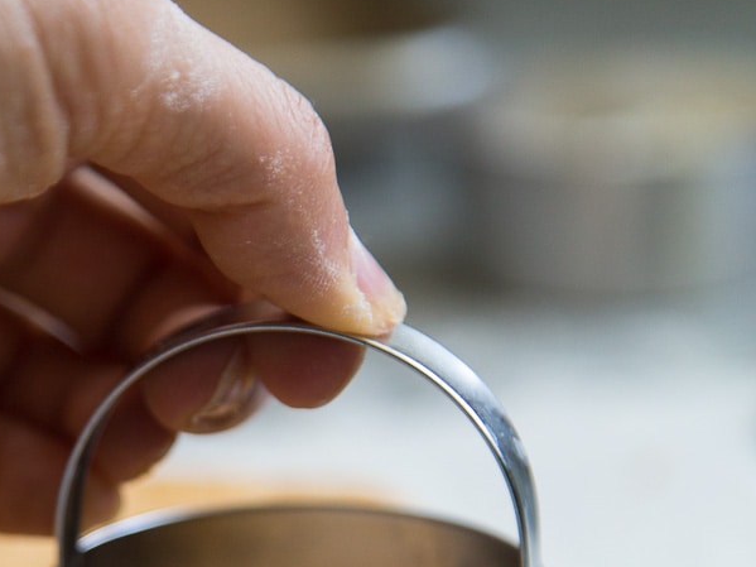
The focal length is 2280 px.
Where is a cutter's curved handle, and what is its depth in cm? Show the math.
Pixel: (394, 349)
Edge pixels: (86, 426), (513, 426)
Span in pixels = 513 - 86 = 427 px
Physical span ≈ 5.6 cm
Depth = focal length · physical span / span in pixels = 2280 · 5.6 / 427 = 29.9 cm
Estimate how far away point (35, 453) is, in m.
0.371
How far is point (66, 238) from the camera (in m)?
0.363
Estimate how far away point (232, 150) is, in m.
0.286
